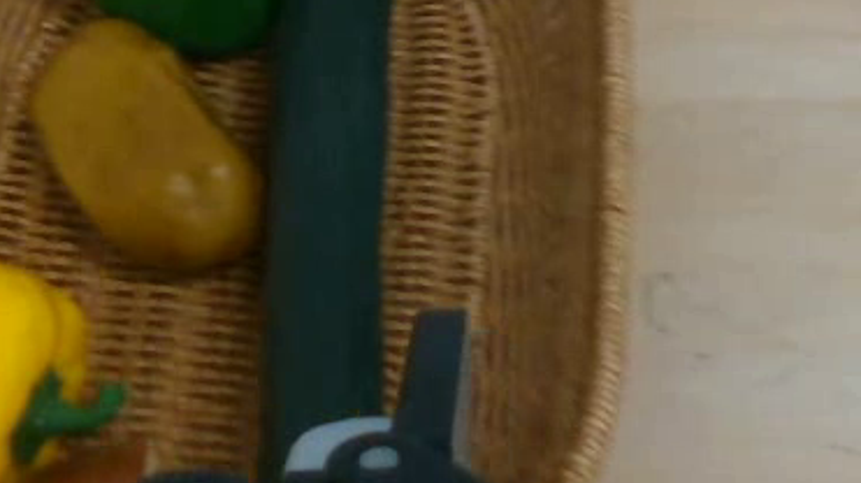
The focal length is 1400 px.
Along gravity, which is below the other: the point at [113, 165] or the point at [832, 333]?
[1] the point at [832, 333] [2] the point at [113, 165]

1

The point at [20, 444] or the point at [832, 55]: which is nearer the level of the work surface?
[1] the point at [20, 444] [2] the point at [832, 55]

2

